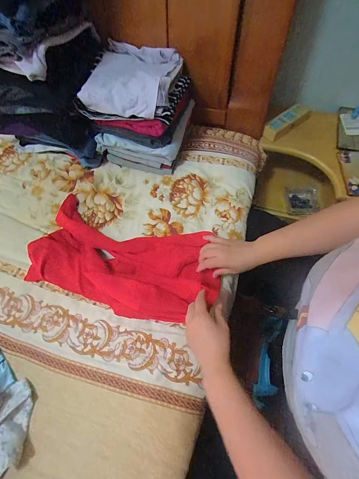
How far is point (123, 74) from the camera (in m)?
0.540
